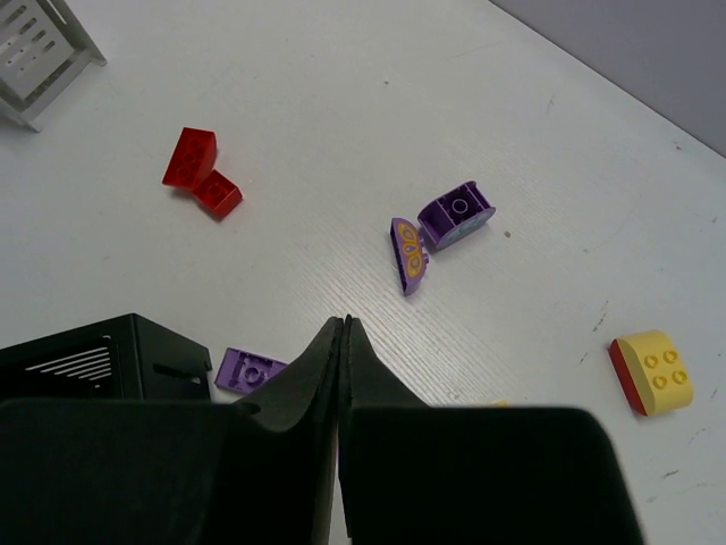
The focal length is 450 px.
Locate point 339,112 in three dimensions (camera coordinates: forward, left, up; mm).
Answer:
(461, 25, 173)

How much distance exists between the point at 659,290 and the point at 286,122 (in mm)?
393

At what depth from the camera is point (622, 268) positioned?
0.405 m

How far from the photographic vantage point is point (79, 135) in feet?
1.497

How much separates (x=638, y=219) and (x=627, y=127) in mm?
104

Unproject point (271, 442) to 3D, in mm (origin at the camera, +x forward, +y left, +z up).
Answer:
(44, 9, -16)

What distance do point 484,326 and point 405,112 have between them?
234mm

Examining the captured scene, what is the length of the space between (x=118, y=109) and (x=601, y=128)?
505mm

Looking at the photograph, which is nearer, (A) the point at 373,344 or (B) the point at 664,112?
(A) the point at 373,344

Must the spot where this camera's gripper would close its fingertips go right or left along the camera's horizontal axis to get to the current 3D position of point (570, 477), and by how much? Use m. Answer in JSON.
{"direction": "right", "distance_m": 0.021}

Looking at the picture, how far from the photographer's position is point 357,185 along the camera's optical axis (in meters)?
0.435

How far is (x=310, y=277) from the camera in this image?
406mm

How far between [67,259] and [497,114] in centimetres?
44.7

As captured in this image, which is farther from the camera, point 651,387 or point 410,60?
point 410,60

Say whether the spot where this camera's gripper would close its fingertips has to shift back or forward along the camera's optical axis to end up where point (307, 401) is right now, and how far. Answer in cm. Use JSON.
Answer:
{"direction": "back", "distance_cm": 6.9}

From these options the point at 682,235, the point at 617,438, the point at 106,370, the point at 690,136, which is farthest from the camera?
the point at 690,136

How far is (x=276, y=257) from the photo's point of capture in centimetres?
41.2

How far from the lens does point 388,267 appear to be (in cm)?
40.8

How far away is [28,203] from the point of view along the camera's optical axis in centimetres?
43.2

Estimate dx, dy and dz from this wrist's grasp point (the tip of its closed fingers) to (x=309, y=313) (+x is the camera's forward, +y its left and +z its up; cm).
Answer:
(24.5, 4.2, -1.4)

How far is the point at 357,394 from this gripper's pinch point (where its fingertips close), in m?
0.065

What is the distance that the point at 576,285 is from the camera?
0.401 m

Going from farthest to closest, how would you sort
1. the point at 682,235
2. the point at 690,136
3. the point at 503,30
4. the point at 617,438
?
the point at 503,30
the point at 690,136
the point at 682,235
the point at 617,438

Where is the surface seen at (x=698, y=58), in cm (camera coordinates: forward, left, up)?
(39.8, -30.3, 20.0)

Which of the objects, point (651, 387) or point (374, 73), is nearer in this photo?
point (651, 387)

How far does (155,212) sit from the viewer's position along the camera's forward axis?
42.7 cm

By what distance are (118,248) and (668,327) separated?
0.506 metres
